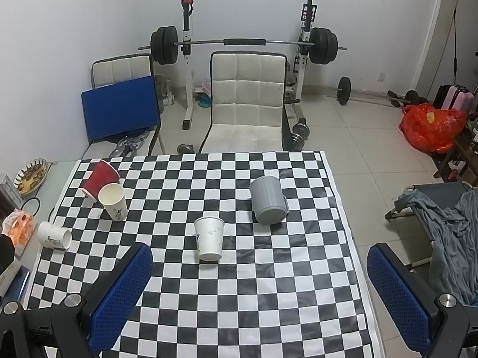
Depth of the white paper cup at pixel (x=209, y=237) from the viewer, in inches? ~23.2 inches
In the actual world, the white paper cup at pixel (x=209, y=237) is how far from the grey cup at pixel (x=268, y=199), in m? ~0.178 meters
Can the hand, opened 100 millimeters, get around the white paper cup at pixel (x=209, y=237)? yes
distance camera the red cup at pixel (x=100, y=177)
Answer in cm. ~68.2 centimeters
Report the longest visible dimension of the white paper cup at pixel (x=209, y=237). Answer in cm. ~11.3 centimeters
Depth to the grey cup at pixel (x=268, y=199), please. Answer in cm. ~65.7 centimeters
